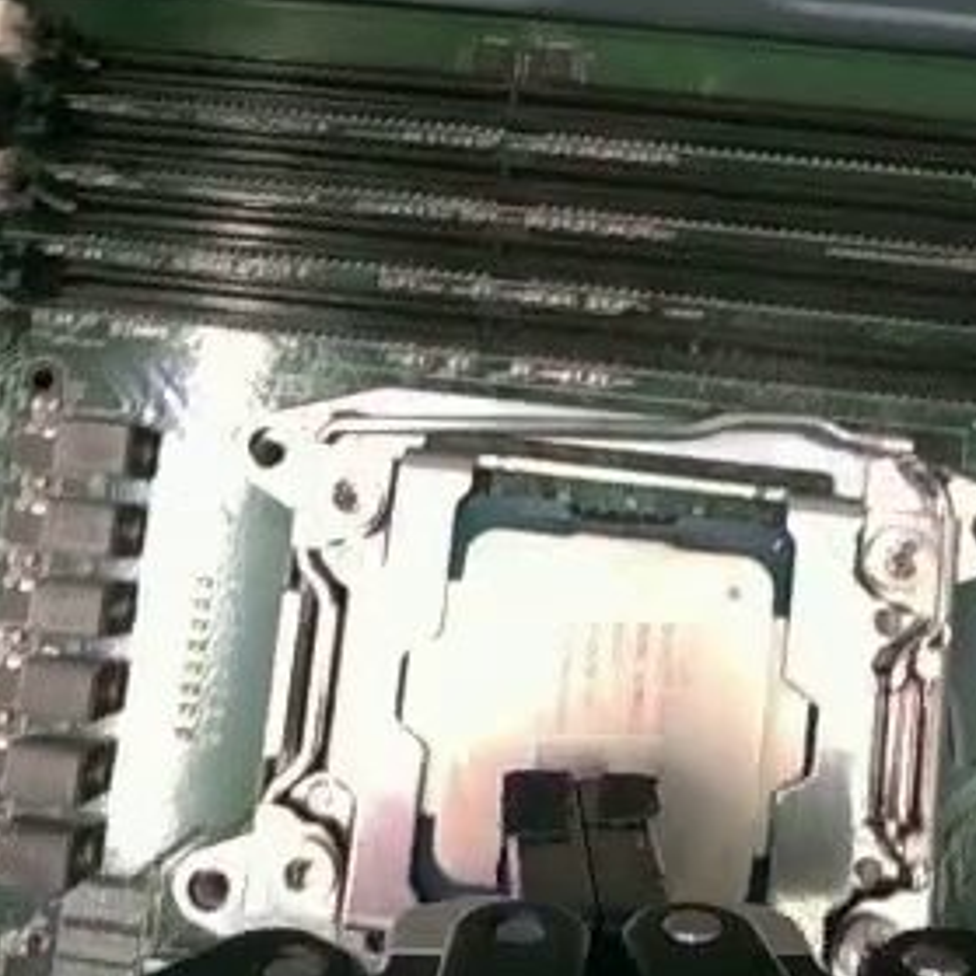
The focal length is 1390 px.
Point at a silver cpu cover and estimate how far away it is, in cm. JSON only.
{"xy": [470, 638], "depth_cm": 17.2}
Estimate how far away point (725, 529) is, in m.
0.17
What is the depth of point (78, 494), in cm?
18.2
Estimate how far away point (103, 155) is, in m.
0.19
